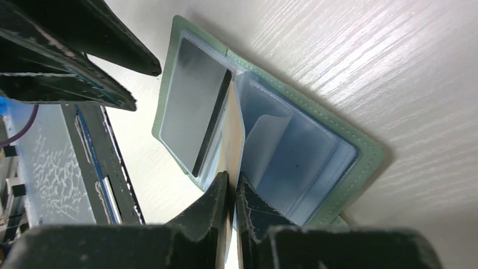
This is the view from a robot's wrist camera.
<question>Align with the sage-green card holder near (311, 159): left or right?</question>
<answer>Relative to the end effector, the sage-green card holder near (311, 159) falls on the right.</answer>
